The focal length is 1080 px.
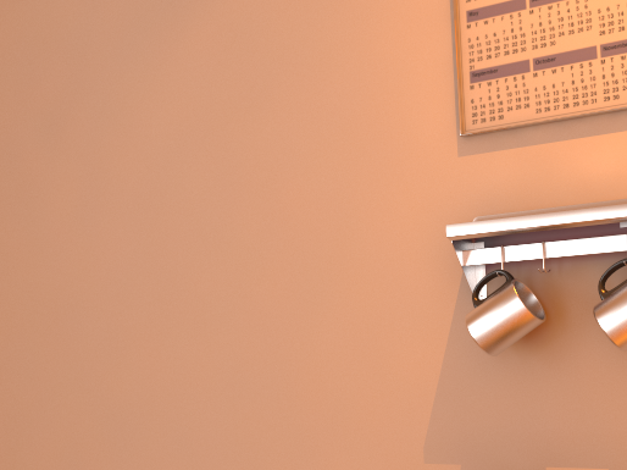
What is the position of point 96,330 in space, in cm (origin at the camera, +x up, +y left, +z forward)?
(-16, 37, 193)

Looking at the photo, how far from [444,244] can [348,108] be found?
10.6 inches

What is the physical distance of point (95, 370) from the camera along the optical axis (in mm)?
1927

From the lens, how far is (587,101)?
1365mm

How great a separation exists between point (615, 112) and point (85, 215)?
1009 mm

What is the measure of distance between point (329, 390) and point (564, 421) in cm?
38

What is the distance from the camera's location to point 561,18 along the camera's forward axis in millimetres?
1395

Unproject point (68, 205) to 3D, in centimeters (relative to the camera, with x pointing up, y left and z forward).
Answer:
(5, 44, 200)

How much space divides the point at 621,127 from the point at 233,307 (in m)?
0.70

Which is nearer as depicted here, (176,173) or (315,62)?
(315,62)

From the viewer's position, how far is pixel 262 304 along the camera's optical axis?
170cm

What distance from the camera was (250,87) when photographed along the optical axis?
174 centimetres

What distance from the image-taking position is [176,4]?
186cm

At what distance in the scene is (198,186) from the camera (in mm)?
1800

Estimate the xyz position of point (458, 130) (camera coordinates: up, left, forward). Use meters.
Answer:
(0.15, -0.20, 1.49)

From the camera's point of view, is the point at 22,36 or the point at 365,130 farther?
the point at 22,36

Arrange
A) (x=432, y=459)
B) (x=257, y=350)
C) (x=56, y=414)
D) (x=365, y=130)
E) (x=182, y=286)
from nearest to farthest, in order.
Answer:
(x=432, y=459), (x=365, y=130), (x=257, y=350), (x=182, y=286), (x=56, y=414)

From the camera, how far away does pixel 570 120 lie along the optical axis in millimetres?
1382

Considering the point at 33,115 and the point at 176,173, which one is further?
the point at 33,115

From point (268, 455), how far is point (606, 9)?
0.83 m

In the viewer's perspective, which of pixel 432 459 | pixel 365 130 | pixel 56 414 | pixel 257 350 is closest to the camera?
pixel 432 459

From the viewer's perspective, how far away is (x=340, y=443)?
1.59 m

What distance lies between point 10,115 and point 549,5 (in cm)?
114
